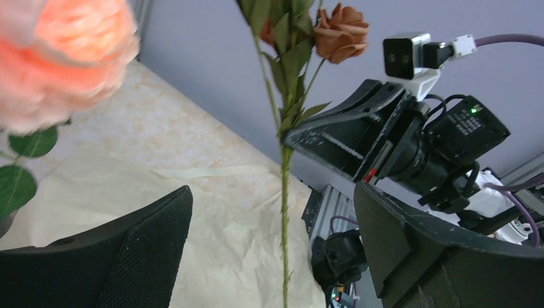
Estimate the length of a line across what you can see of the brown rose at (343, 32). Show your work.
True size ≈ 4.0 cm
Edge pixels: (315, 36), (368, 29)
Size in pixels = √((368 - 315)² + (36 - 29)²) = 53 px
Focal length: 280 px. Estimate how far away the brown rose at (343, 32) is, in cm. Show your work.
Distance = focal length × true size / size in pixels = 280 × 4.0 / 53 = 21.1 cm
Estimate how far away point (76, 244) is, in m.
0.07
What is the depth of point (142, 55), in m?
0.86
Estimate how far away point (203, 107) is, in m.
0.86
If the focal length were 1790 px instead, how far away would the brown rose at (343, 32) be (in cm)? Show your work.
Distance = focal length × true size / size in pixels = 1790 × 4.0 / 53 = 135.1 cm
